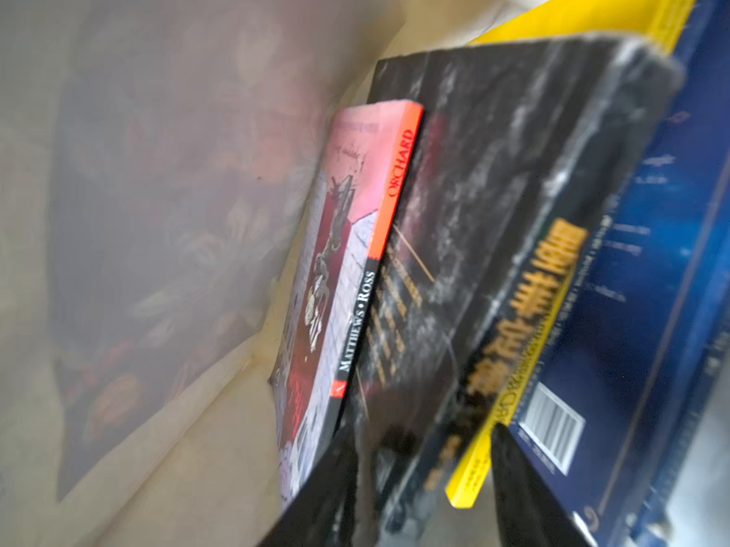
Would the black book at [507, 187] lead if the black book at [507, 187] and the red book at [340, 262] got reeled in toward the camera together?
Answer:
yes
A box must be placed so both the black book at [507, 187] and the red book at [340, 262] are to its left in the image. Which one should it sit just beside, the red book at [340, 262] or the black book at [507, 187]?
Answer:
the black book
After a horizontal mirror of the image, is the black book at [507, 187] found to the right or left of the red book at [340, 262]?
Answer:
left
